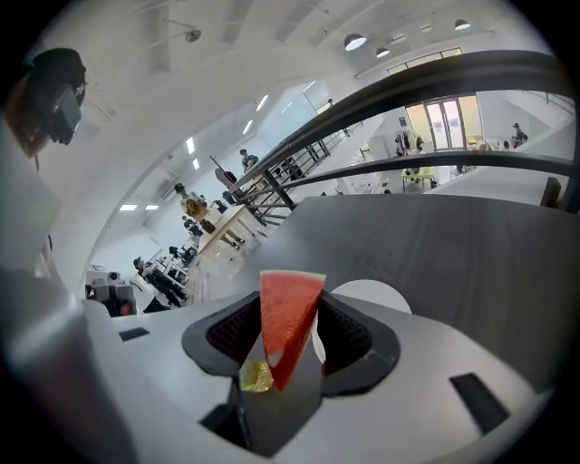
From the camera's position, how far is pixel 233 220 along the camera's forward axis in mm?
1540

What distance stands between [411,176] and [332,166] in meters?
2.80

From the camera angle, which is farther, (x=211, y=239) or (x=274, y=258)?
(x=211, y=239)

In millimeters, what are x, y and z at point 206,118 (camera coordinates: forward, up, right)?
(1612, 1737, -1326)

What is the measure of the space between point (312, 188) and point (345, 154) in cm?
135.1

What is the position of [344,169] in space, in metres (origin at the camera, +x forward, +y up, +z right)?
(0.484, 0.225, 0.207)

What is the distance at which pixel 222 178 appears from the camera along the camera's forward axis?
7.437 ft

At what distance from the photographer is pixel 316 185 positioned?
2754mm

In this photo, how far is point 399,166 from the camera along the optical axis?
0.32 meters

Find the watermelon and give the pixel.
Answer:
(290, 318)

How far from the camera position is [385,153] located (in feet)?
15.47

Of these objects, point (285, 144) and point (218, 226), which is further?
point (218, 226)

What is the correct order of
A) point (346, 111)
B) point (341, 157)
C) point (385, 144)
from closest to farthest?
point (346, 111), point (341, 157), point (385, 144)

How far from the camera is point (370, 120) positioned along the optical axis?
3.64 metres

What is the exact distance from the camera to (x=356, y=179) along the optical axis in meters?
3.52

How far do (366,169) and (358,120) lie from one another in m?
0.17

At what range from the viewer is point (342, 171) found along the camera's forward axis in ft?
1.62

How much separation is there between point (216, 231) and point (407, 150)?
6731mm
